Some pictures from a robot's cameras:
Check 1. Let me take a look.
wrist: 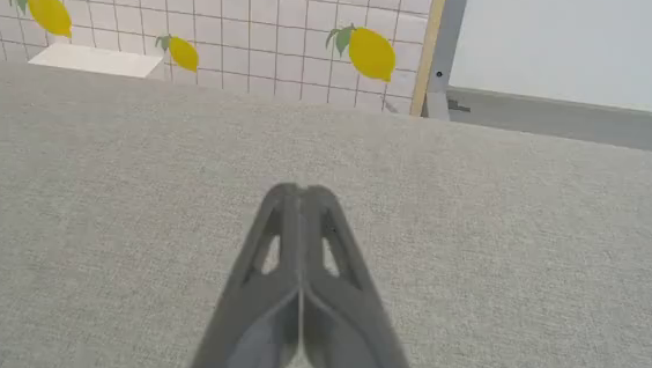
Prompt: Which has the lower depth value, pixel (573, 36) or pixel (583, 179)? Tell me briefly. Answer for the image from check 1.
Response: Pixel (583, 179), by the look of it.

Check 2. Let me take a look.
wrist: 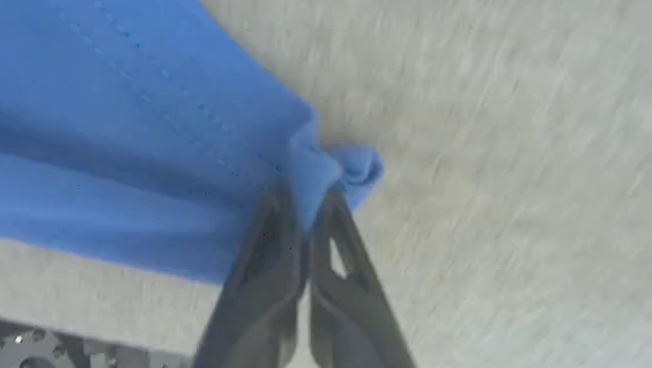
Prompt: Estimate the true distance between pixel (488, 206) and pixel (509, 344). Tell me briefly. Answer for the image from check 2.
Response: It's about 1.8 inches.

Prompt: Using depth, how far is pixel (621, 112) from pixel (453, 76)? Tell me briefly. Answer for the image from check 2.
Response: I get 1.4 inches.

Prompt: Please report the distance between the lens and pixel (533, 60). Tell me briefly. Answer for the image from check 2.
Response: I'd say 4.4 inches.

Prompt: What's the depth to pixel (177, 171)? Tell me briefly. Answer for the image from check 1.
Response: Its depth is about 13.4 inches.

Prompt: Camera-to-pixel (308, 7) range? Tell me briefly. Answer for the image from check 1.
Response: 31.6 inches from the camera.

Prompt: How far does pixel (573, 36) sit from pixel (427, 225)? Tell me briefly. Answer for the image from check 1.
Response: My estimate is 29.8 inches.

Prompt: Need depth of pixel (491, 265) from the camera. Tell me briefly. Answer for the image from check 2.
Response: Somewhere near 5.6 inches.

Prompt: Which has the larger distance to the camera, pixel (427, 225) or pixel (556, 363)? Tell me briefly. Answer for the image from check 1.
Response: Pixel (427, 225) is further away.

